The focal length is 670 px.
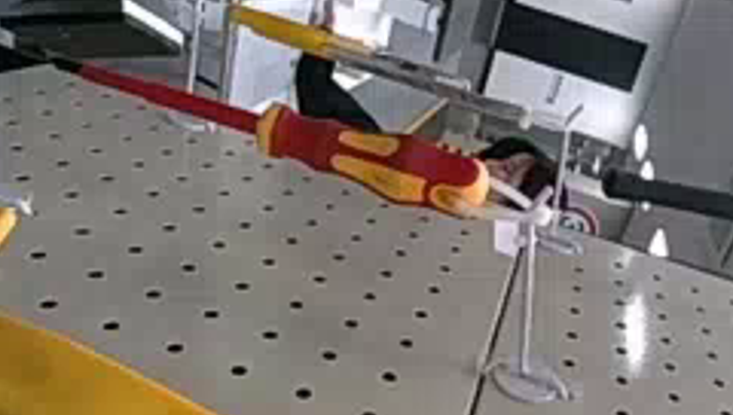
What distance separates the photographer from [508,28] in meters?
5.173

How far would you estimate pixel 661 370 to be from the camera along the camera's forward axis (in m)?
0.337

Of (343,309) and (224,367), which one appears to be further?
(343,309)

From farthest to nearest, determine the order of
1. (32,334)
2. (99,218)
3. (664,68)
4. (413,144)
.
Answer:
(664,68) → (99,218) → (413,144) → (32,334)

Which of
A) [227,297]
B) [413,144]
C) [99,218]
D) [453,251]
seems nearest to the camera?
[413,144]

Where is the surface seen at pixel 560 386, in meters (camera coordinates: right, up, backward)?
(0.093, -0.086, -0.306)

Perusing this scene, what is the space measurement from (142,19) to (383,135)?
14.7cm

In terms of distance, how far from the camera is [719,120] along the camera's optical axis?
3.844 metres

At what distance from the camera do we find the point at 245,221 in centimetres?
40.6

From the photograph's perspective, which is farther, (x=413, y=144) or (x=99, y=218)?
(x=99, y=218)

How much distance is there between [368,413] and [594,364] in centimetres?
13.1

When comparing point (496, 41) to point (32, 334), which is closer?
point (32, 334)

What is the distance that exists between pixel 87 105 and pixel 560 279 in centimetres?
35.6

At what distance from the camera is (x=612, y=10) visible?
15.333 feet

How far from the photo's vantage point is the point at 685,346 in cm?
36.5

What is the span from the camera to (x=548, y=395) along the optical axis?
30.2cm

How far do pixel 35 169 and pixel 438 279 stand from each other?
23.7 centimetres

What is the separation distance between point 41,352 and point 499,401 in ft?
0.679

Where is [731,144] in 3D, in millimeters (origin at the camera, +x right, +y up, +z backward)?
(2150, 383, -3653)

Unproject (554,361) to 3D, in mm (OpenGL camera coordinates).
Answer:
(97, -80, -329)

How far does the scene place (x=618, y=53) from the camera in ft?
15.829

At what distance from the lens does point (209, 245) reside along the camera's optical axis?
0.375m

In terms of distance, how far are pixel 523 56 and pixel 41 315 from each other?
5.237 metres
